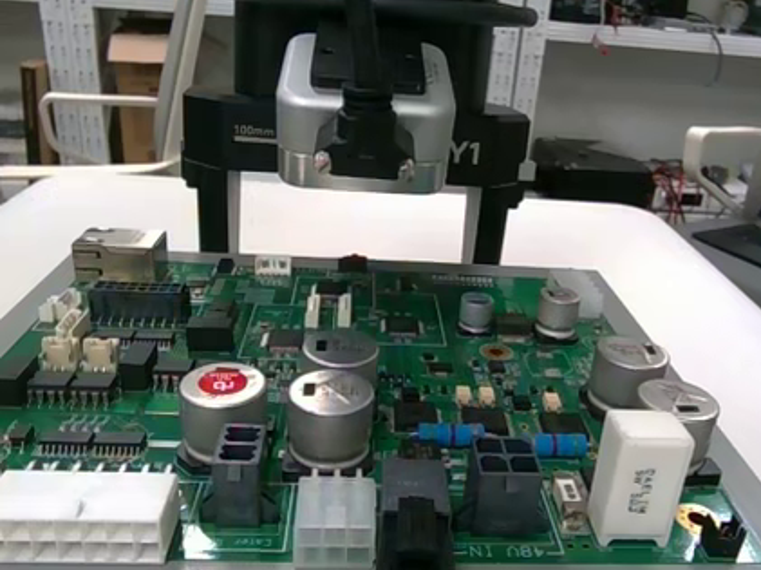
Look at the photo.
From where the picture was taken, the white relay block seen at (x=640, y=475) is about 128 mm away.
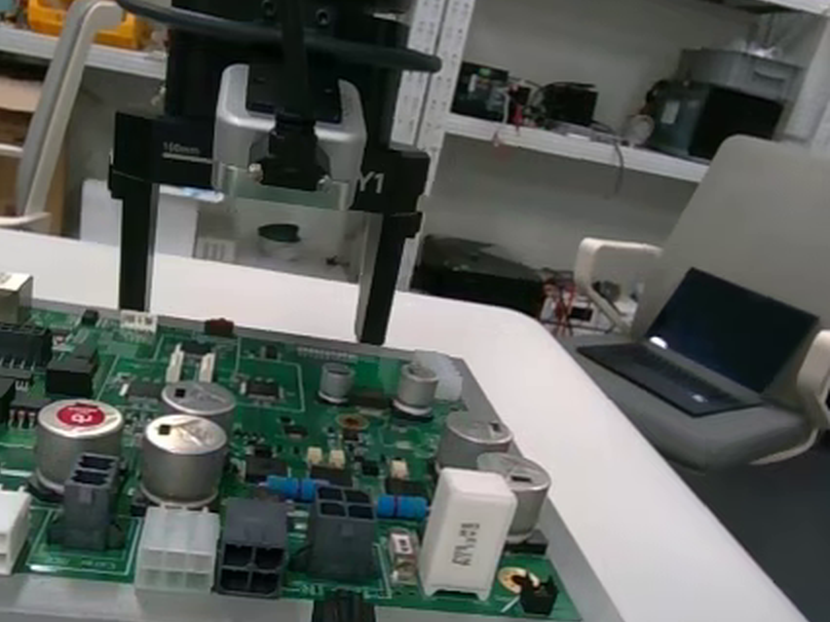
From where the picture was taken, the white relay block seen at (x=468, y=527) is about 150 mm away.
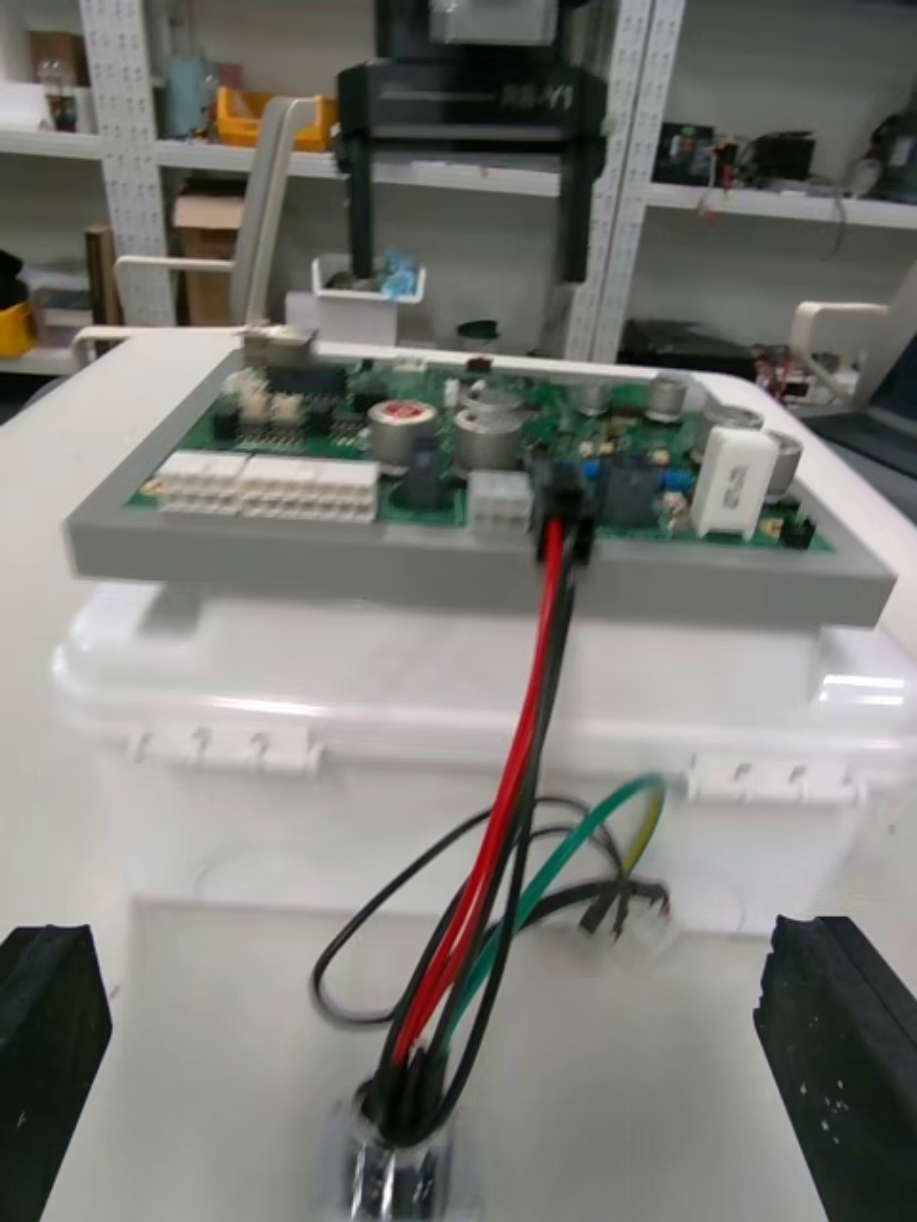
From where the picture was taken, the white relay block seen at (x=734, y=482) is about 175 mm away.
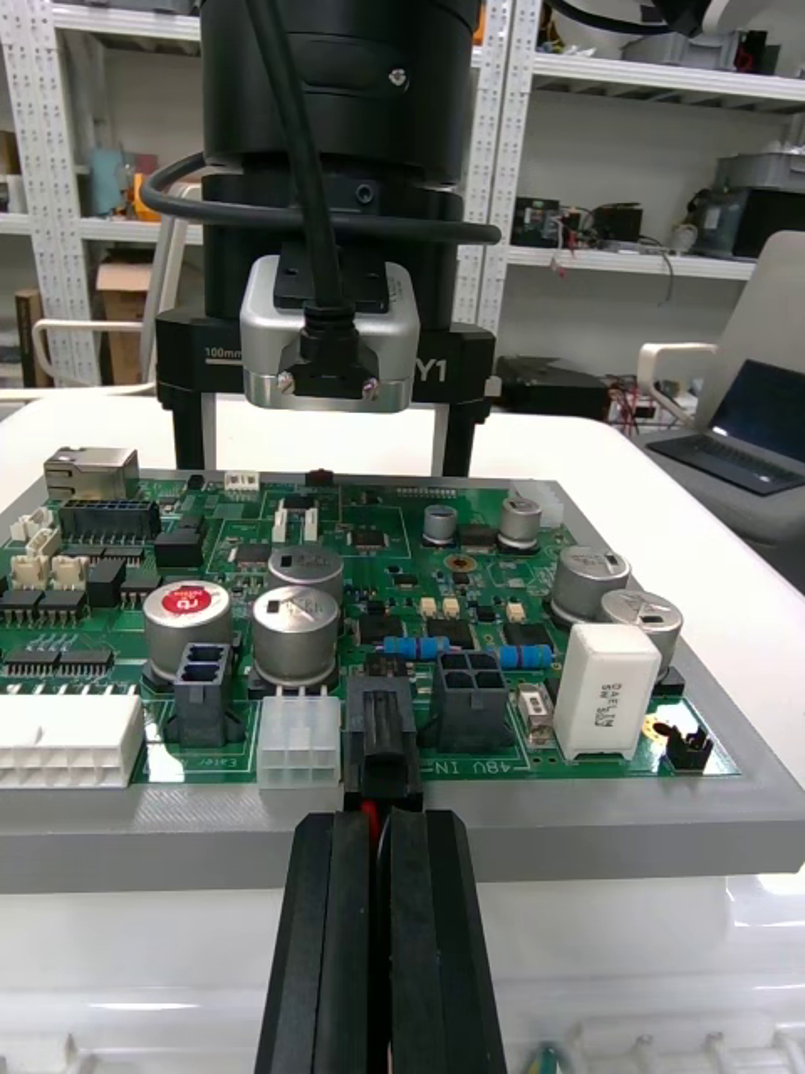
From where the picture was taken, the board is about 222 mm away.
